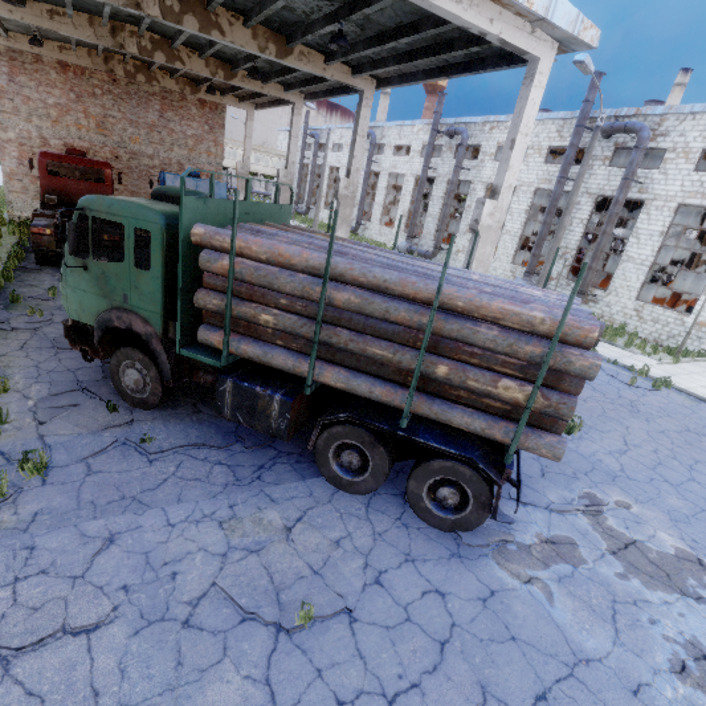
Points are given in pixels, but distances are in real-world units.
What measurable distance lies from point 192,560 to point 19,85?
25.3 meters

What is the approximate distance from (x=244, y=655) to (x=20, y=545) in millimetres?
3028

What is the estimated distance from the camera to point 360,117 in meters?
14.7

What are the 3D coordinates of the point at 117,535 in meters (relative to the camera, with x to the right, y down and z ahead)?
(-3.01, 2.34, 5.24)

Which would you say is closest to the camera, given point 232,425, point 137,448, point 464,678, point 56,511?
point 464,678

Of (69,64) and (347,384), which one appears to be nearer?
(347,384)

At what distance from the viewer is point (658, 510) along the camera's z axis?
319 inches

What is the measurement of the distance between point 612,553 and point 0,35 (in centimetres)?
2847

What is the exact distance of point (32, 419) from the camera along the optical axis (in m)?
7.11

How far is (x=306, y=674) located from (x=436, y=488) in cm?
316

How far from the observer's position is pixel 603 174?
25811 mm

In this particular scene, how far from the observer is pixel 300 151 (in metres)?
61.6

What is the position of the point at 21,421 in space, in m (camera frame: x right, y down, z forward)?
(-5.59, 1.18, 6.99)

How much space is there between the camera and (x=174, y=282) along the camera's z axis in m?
7.11

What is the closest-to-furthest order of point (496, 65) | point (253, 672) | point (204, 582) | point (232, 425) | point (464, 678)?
point (253, 672), point (464, 678), point (204, 582), point (232, 425), point (496, 65)

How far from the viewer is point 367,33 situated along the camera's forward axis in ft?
36.8

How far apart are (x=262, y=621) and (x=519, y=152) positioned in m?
10.1

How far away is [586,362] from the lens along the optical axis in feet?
16.0

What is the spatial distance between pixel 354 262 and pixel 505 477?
3569 millimetres

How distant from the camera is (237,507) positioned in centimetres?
608

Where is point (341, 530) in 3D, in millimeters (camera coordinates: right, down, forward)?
(-181, 2600, 6053)

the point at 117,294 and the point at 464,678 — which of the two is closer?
the point at 464,678

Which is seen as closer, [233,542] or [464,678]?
[464,678]
